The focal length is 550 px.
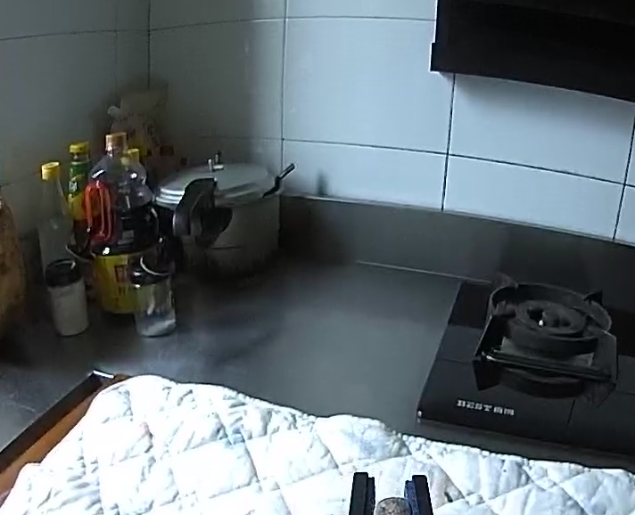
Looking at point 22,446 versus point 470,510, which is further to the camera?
point 22,446

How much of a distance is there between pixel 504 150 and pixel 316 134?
35.5 cm

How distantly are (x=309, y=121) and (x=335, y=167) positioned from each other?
0.10 metres

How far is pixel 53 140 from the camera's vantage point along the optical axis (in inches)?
35.65

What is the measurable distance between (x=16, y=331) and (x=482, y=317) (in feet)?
2.52

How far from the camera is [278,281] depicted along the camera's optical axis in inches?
38.57

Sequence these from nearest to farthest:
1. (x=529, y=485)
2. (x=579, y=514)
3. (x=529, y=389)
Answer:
(x=579, y=514) < (x=529, y=485) < (x=529, y=389)

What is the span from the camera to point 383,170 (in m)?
1.03

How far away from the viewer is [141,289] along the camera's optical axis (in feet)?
2.61

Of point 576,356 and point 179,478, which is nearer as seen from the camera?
point 179,478

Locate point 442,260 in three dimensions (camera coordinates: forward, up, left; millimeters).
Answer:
(1009, -3, -232)

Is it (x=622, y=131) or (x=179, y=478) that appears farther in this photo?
(x=622, y=131)

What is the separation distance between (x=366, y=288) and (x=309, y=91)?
1.300 ft

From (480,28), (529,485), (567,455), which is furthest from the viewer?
(480,28)

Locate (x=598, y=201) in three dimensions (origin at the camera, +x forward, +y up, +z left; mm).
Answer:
(894, 116, -497)

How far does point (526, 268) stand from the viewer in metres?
0.96

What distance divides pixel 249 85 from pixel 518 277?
2.108ft

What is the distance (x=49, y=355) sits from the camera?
74.4 cm

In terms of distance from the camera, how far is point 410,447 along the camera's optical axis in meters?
0.53

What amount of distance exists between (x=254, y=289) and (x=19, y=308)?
1.322ft

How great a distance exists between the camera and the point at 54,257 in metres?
0.82

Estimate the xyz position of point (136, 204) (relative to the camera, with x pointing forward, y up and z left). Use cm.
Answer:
(81.1, 8.7, 27.6)

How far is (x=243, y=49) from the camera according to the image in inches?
41.23
